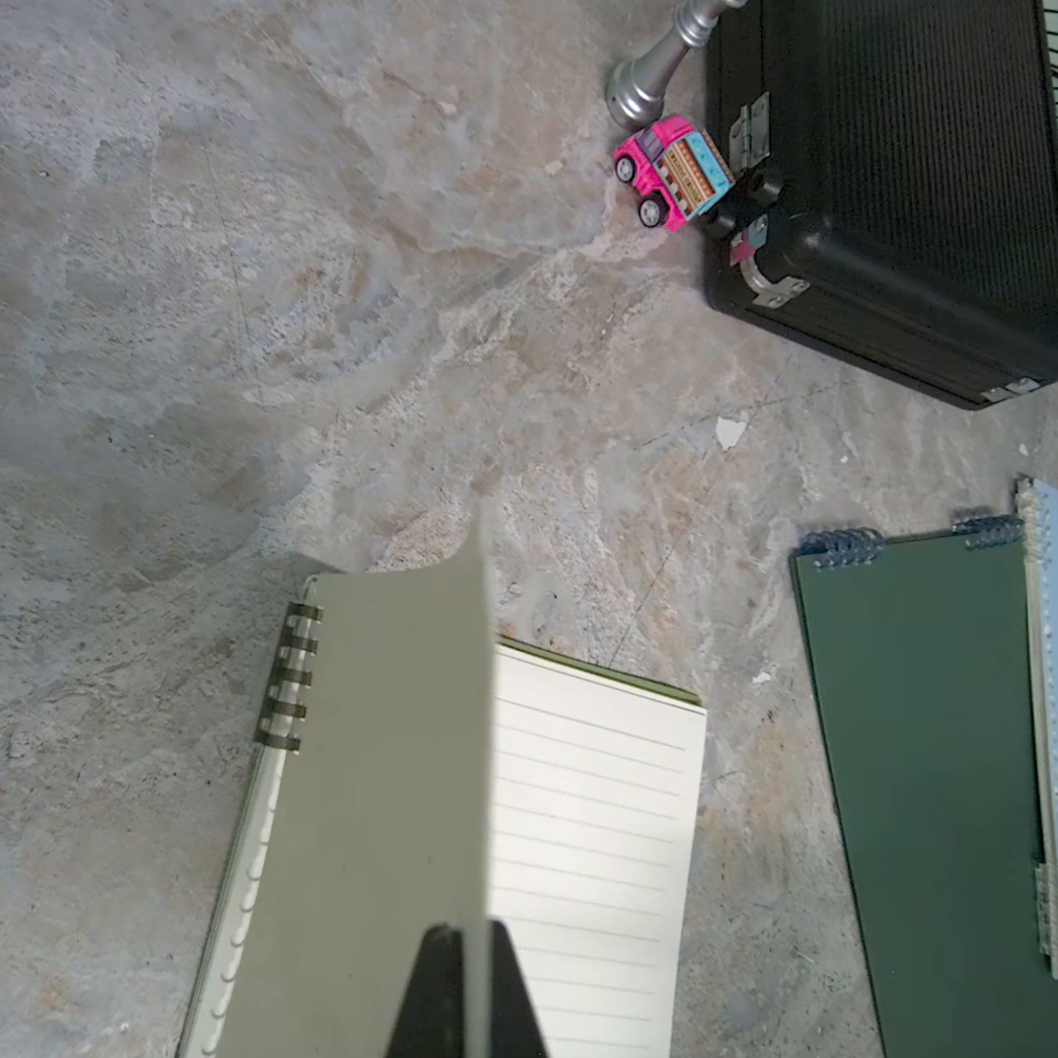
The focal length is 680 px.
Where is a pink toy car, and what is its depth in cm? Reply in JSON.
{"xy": [670, 165], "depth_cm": 31.0}
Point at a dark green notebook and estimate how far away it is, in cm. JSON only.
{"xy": [913, 609], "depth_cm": 36.5}
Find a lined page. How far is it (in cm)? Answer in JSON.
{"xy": [595, 765], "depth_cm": 27.7}
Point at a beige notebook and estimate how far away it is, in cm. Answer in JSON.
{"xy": [521, 812], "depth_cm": 26.2}
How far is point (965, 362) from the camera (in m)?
0.35
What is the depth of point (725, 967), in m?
0.29
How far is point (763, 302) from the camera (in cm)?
32.2
